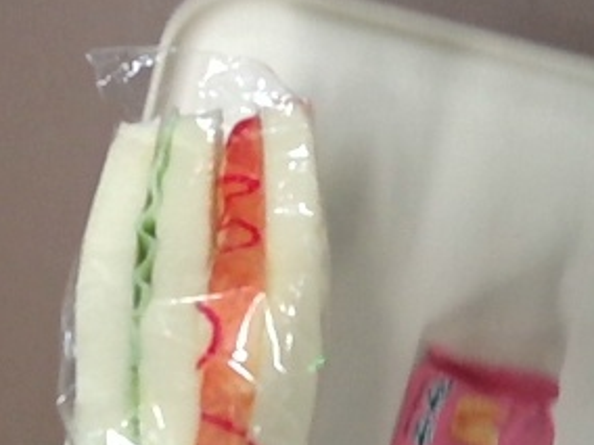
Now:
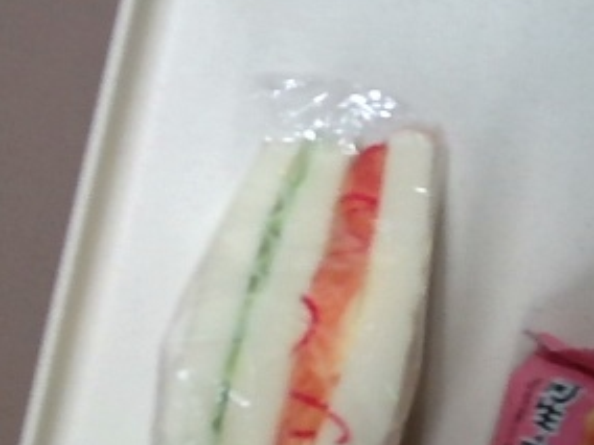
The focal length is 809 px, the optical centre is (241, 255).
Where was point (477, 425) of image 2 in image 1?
[389, 403]
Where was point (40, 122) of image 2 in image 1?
[75, 188]
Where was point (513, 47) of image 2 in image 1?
[415, 151]
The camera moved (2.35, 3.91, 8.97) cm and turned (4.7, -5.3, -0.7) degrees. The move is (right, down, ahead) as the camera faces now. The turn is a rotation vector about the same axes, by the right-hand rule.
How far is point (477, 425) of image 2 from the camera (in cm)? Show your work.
Same point in image 1: (389, 403)
Lens distortion: small
Without the rotation = (389, 403) rotated by (-4.7, 5.3, 0.7) degrees = (469, 479)
Parallax in y = 479 - 425 = 54 px
Pixels from centre = 479 - 255 = 224 px
Depth = (focal length × move down - pixels from centre × move ahead) / parallax = (809 × 3.91 - 224 × 8.97) / 54 = (3163.19 - 2009.28) / 54 = 1153.91 / 54 = 21.4 cm
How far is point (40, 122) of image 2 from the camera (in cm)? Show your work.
Same point in image 1: (75, 188)
Lens distortion: small
Without the rotation = (75, 188) rotated by (-4.7, 5.3, 0.7) degrees = (153, 254)
Parallax in y = 254 - 122 = 132 px
Pixels from centre = 254 - 255 = -1 px
Depth = (focal length × move down - pixels from centre × move ahead) / parallax = (809 × 3.91 - (-1) × 8.97) / 132 = (3163.19 - (-8.97)) / 132 = 3172.16 / 132 = 24.0 cm
